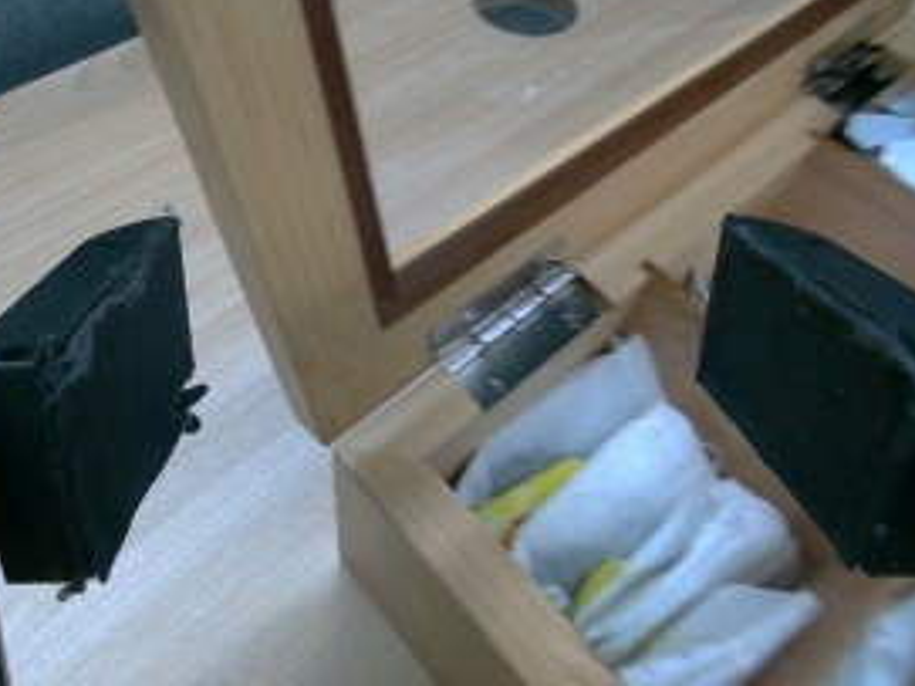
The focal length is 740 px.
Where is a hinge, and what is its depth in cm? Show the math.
Location: (511, 329)
Opposite edges: (488, 295), (542, 360)
Size in the image = √((542 - 488)² + (360 - 295)²) = 85 px
True size ≈ 1.7 cm
Depth = focal length × true size / size in the image = 740 × 1.7 / 85 = 14.8 cm
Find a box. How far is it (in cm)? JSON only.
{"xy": [595, 92], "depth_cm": 30.9}
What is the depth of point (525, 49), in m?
0.325
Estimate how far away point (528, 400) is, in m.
0.159
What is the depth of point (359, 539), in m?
0.161
